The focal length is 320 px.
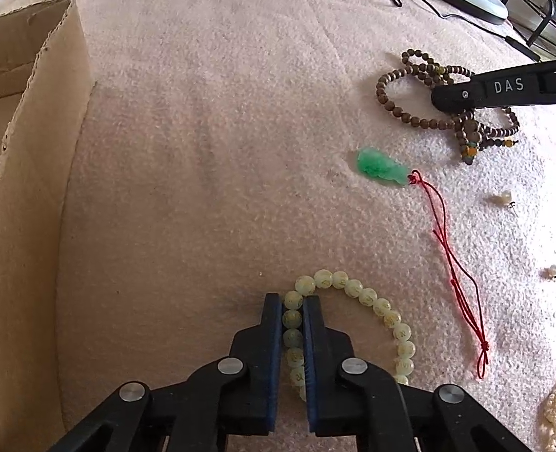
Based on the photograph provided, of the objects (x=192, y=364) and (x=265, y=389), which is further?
(x=192, y=364)

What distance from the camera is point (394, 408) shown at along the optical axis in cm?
6.2

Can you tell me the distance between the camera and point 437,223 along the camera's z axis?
0.148 meters

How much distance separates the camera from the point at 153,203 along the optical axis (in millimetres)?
135

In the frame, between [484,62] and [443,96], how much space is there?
0.151 m

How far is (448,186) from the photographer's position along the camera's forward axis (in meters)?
0.163

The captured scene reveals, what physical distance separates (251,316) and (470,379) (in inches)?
4.31

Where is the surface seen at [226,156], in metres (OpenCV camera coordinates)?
(-0.025, -0.033, 0.149)

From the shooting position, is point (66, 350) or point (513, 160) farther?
point (513, 160)

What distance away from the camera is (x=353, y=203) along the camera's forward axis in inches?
5.85

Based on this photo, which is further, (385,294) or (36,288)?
(385,294)

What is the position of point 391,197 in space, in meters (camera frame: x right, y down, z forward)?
(0.057, -0.014, 0.154)

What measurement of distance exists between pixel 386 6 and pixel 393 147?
21.4cm

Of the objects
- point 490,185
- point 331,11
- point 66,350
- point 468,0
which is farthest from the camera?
point 468,0

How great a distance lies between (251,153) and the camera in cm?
15.3

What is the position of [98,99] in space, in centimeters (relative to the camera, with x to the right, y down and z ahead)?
(-10.8, -7.5, 15.6)

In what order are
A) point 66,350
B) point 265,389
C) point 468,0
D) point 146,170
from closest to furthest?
point 265,389 → point 66,350 → point 146,170 → point 468,0

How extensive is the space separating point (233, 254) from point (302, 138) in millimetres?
72

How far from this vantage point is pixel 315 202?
14.6 cm

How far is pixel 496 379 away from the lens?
0.120 metres

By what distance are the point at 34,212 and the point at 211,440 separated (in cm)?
10.2

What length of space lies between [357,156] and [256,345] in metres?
0.112

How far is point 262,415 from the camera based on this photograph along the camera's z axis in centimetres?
6.5
